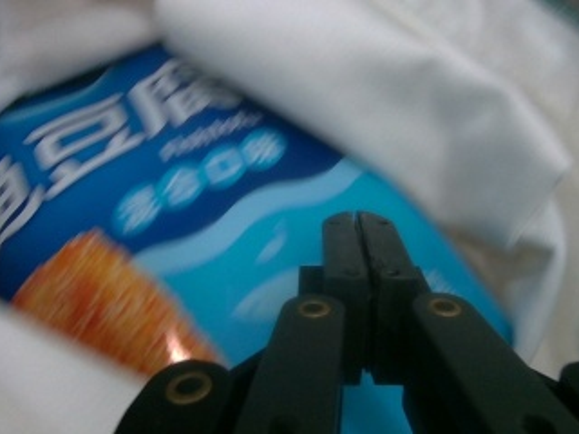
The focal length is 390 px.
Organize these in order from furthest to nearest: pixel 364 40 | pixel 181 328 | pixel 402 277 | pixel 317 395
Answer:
pixel 364 40, pixel 181 328, pixel 402 277, pixel 317 395

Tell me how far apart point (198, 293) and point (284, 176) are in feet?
0.17

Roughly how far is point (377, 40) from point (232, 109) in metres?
0.06

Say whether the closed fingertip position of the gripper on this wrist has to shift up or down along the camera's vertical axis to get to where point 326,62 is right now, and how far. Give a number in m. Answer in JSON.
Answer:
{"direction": "up", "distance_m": 0.062}

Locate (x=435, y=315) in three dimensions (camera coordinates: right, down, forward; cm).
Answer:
(2.5, 1.7, 6.5)

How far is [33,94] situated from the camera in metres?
0.17

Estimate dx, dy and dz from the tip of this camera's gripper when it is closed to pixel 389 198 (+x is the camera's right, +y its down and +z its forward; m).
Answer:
(0.020, -0.013, 0.031)

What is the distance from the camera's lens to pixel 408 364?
2.84 inches

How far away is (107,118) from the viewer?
16.1 centimetres

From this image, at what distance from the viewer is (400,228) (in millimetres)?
137

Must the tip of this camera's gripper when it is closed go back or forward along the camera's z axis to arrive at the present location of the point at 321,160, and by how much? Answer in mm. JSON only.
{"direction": "forward", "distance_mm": 36}

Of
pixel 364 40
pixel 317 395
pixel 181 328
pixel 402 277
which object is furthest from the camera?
pixel 364 40

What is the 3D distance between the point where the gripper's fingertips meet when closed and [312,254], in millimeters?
17

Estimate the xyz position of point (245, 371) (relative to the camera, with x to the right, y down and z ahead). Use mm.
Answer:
(-7, 24, 63)

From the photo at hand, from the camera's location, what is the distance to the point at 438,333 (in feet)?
0.20

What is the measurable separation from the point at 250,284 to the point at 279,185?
3.8cm

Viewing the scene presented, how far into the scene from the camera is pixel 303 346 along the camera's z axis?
61 millimetres

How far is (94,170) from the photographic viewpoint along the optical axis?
14.7 cm

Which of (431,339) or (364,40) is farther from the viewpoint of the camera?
(364,40)

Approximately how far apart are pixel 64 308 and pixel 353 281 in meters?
0.10

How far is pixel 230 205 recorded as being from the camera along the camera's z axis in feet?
0.44

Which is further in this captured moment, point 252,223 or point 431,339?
point 252,223

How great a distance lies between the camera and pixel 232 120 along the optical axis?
15.7 centimetres

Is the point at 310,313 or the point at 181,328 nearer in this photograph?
the point at 310,313

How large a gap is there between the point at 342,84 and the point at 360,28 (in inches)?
0.78

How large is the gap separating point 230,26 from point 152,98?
4.4cm

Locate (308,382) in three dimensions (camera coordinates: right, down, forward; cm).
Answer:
(0.3, 2.3, 5.3)
